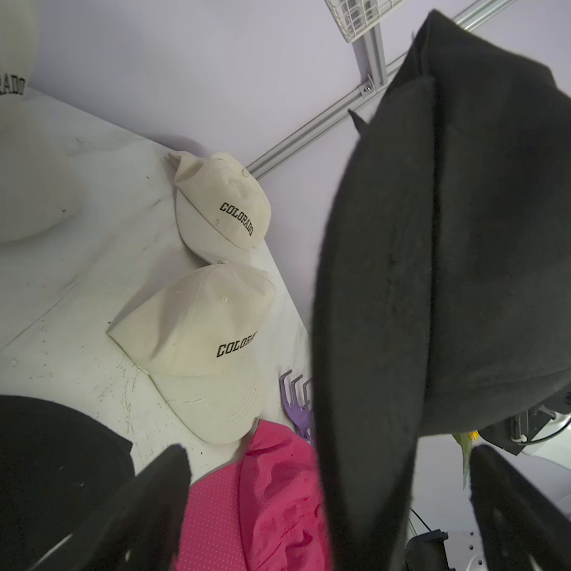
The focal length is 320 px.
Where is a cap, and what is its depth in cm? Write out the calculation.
Position in the image: (190, 331)
Endpoints: (162, 394), (272, 302)
Apparent size = √((272 - 162)² + (394 - 302)²) = 143 px
Actual size ≈ 16.5 cm
Depth = focal length · actual size / apparent size = 320 · 16.5 / 143 = 36.9 cm
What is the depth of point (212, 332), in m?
0.370
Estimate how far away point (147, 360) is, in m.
0.325
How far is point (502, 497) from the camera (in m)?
0.081
